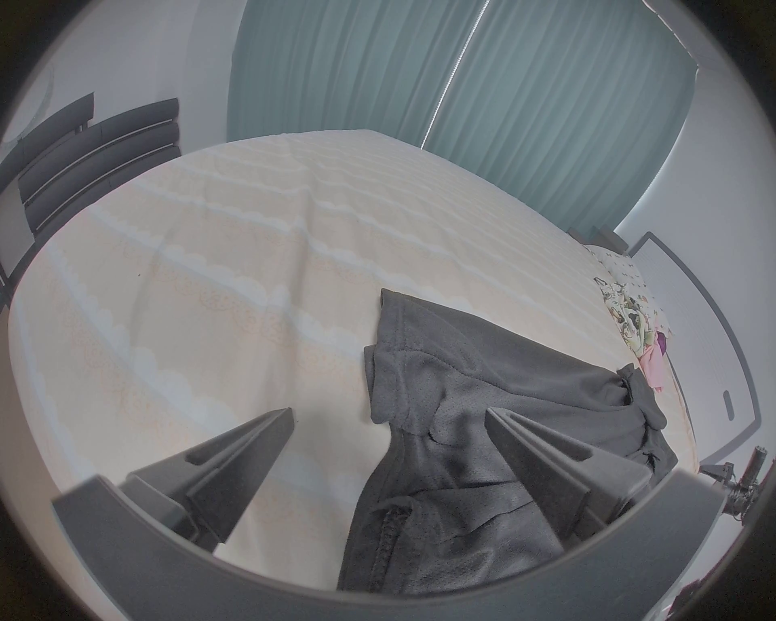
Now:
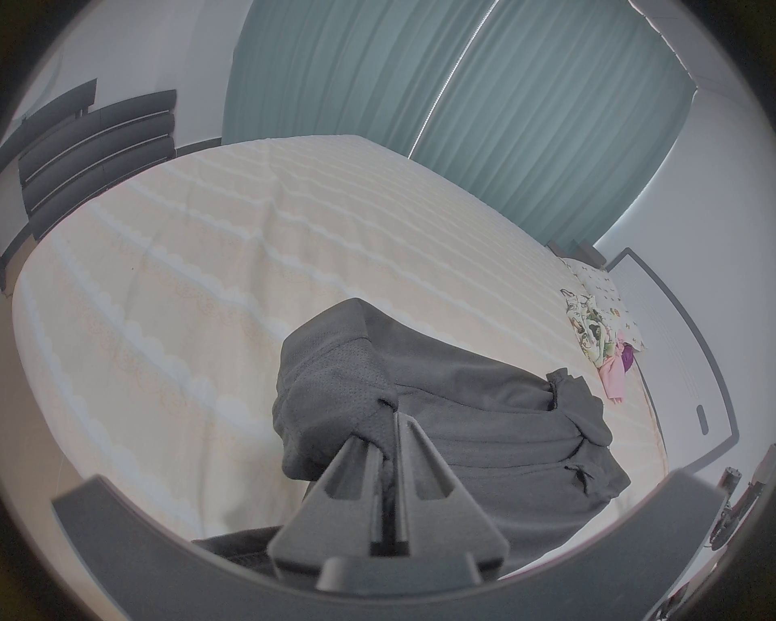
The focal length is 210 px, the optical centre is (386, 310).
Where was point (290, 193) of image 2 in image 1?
[324, 183]
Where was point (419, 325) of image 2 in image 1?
[499, 326]
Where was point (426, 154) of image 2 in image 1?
[439, 146]
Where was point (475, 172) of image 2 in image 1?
[490, 161]
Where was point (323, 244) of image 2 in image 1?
[377, 236]
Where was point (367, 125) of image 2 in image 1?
[376, 120]
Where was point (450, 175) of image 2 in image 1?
[465, 166]
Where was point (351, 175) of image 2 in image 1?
[379, 165]
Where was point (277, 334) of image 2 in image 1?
[346, 351]
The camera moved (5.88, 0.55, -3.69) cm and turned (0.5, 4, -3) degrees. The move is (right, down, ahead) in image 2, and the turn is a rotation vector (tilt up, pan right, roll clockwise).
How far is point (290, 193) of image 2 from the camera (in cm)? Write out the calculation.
In image 1: (324, 183)
Lens distortion: too large to triangulate
Estimated depth ≈ 30.1 cm
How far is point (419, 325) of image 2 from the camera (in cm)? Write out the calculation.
In image 1: (499, 326)
Lens distortion: too large to triangulate
Estimated depth ≈ 23.4 cm
